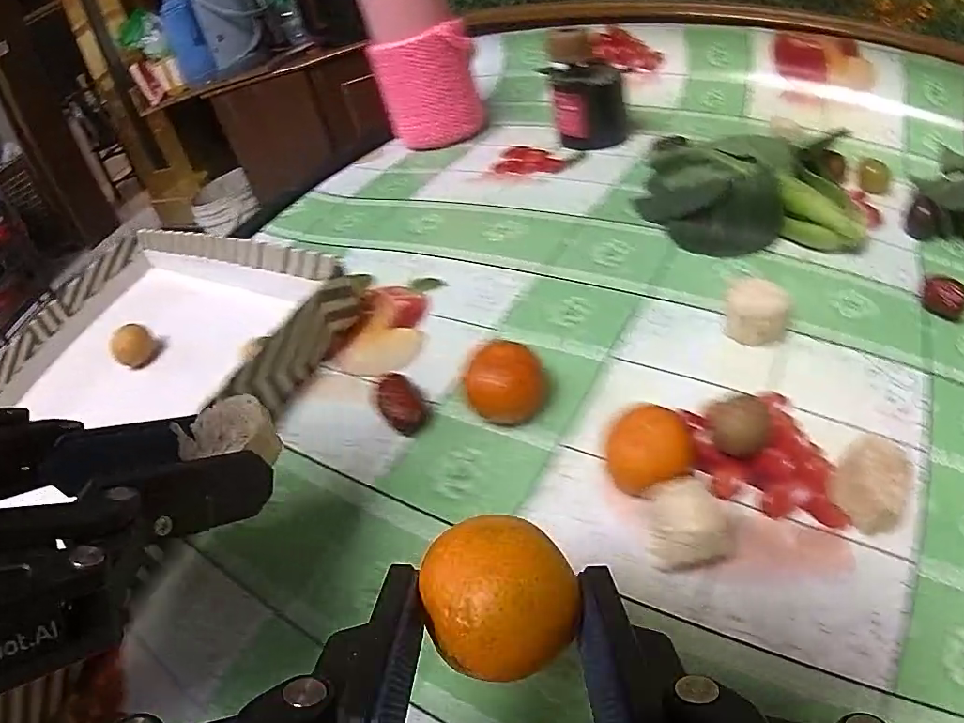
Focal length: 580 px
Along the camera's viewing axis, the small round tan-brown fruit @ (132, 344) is 0.28 metres out.
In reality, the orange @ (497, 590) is 0.03 metres wide.
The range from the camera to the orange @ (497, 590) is 0.10 metres.
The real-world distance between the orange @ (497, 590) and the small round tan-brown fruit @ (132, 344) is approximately 0.29 metres.
